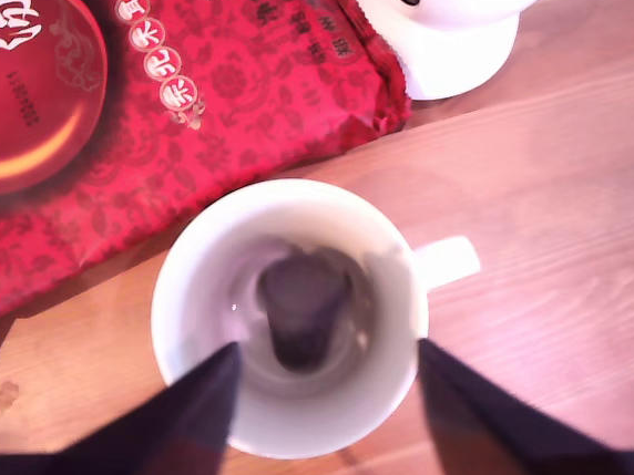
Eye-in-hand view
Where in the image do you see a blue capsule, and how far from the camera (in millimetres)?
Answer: not in this picture
